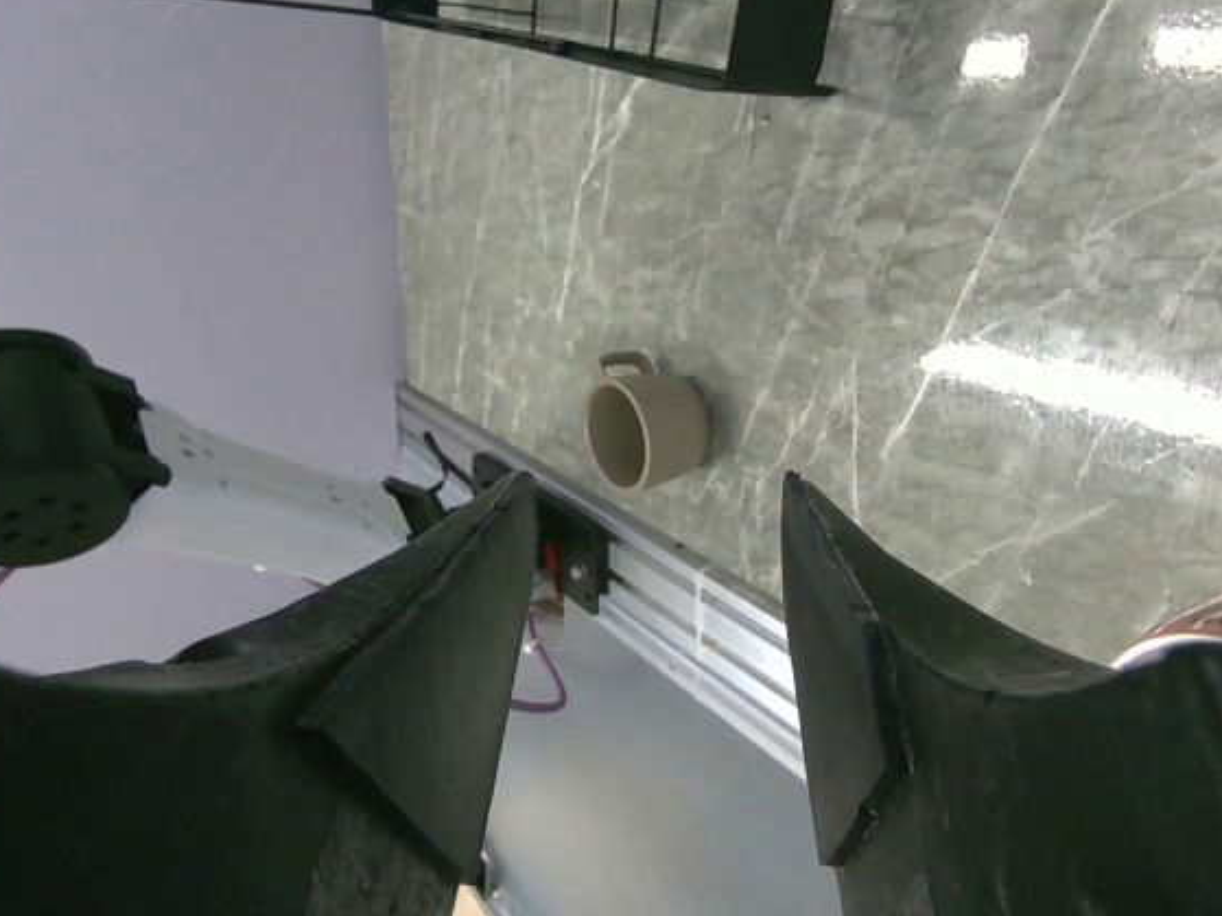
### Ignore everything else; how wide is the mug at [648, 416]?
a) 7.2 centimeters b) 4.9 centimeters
a

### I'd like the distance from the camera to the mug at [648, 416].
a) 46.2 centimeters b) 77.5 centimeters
a

